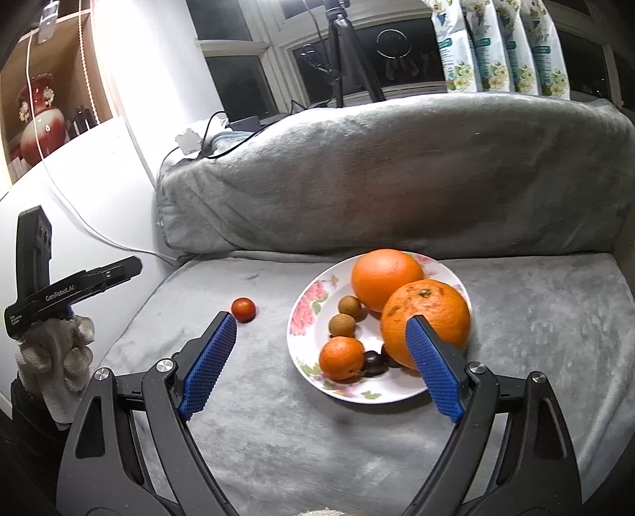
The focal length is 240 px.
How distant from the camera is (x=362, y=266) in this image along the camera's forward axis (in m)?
0.236

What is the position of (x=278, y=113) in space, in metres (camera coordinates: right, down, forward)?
(-0.182, -0.601, 0.941)

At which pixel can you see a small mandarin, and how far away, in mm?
(341,357), 173 mm

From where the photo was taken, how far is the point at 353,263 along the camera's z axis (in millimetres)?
291

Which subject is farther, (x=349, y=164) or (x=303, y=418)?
(x=349, y=164)

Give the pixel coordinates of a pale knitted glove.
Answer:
(60, 353)

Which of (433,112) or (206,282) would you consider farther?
(206,282)

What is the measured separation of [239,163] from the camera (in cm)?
30.5

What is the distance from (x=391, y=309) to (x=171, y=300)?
16.17 inches

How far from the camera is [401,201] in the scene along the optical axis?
256 millimetres

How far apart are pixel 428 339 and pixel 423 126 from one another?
20.4 cm

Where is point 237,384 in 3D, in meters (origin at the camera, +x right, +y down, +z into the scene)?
(-0.090, 0.146, 0.227)

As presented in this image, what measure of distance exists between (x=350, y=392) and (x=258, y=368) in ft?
0.386

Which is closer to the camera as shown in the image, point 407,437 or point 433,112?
point 407,437

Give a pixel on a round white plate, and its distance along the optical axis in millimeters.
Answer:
(314, 318), 253 millimeters

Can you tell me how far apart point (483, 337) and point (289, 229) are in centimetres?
28.1

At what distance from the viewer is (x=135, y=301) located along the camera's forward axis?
407mm

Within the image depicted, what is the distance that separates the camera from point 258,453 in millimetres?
154

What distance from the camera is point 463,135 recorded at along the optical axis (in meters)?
0.191

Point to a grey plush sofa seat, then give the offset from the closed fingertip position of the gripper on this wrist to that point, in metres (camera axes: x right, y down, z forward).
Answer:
(278, 429), offset (-0.038, 0.124, 0.045)

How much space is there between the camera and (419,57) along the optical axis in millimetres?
737
